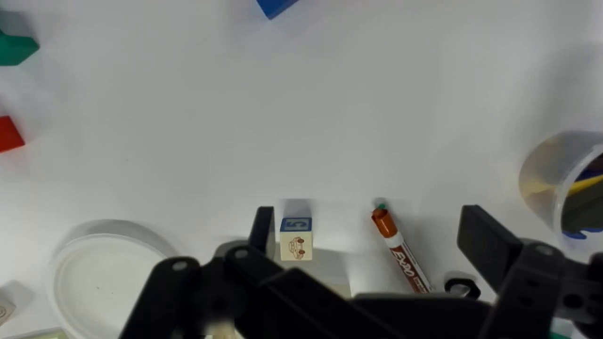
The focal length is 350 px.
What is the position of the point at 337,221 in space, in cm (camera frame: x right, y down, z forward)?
(3.3, 5.0, 34.4)

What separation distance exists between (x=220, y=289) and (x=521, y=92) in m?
0.305

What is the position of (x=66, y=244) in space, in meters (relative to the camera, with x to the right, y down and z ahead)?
(-0.249, 0.076, 0.363)

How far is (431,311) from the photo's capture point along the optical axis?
90mm

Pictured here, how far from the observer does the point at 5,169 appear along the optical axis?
1.117 ft

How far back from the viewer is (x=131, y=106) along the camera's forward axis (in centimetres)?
31.6

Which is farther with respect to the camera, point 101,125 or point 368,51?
point 101,125

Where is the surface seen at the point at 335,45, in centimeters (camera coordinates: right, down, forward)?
(2.7, -10.7, 29.4)

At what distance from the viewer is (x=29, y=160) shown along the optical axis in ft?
1.104

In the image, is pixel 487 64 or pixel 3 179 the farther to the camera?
pixel 3 179

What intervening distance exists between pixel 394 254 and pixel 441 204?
6.7 centimetres

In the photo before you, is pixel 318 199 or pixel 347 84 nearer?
pixel 347 84

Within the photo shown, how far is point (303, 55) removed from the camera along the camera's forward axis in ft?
0.977

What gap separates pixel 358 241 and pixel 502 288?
0.262 m

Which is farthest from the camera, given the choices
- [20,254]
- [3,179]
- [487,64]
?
[20,254]

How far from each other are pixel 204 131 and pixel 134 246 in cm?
13.8

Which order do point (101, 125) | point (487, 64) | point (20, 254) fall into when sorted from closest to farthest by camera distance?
point (487, 64) → point (101, 125) → point (20, 254)

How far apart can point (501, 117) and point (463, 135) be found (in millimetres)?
35

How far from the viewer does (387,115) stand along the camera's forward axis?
0.310 m

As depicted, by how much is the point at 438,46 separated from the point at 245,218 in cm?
23.6

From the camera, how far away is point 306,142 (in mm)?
320

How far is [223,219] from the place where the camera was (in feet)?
1.139

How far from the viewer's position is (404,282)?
362 mm
